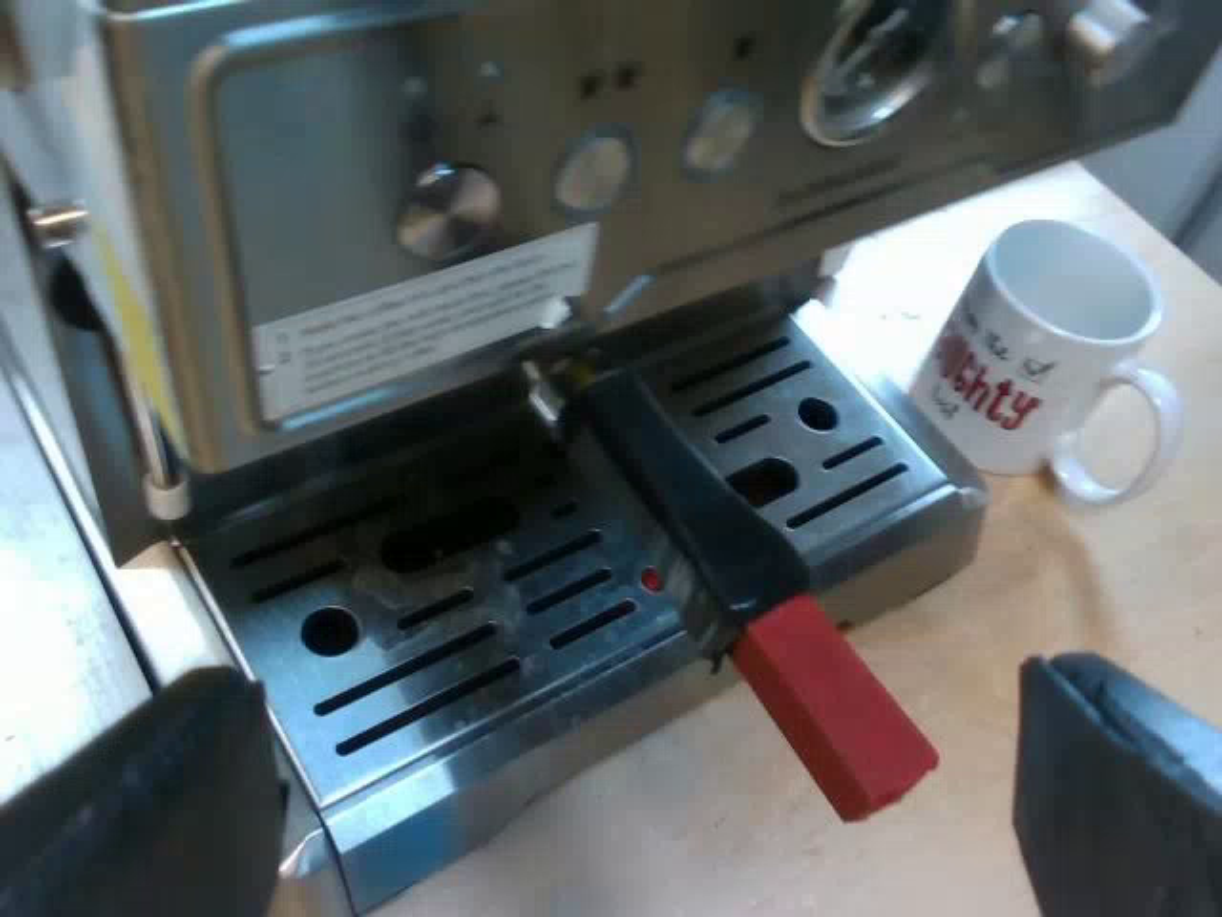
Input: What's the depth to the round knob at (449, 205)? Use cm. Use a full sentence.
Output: The round knob at (449, 205) sits 19.8 centimeters from the camera.
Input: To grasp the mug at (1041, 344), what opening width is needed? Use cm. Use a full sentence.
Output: The breadth of the mug at (1041, 344) is about 10.4 centimeters.
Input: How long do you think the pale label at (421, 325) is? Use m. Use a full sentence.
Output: Physically, the pale label at (421, 325) is about 0.069 meters in length.
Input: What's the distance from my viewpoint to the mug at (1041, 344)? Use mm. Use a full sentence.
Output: Measured from the camera, the mug at (1041, 344) is 494 millimeters away.
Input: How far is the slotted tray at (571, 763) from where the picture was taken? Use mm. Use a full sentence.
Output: The slotted tray at (571, 763) lies at roughly 406 millimeters from the camera.
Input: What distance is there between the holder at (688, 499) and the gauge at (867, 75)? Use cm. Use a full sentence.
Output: The direct distance between the holder at (688, 499) and the gauge at (867, 75) works out to 9.8 centimeters.
